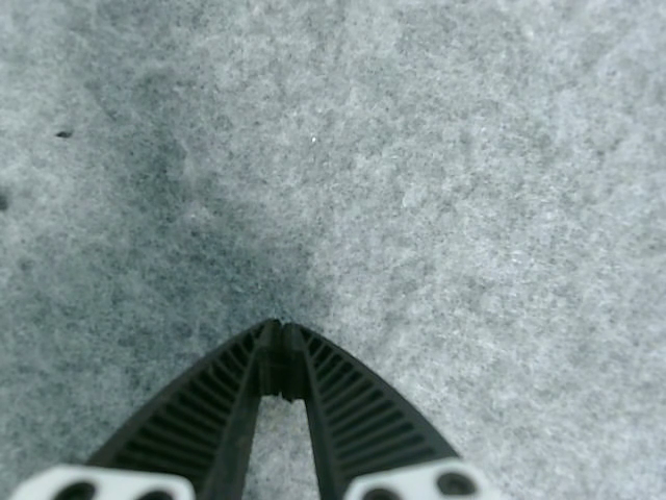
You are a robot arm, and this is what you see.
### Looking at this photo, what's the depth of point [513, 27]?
~14.8 cm

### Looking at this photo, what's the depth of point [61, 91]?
~14.3 cm

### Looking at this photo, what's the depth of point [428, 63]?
~14.6 cm

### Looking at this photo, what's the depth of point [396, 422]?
~9.0 cm

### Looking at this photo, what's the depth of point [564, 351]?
~13.8 cm

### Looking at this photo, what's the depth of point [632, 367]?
~13.8 cm

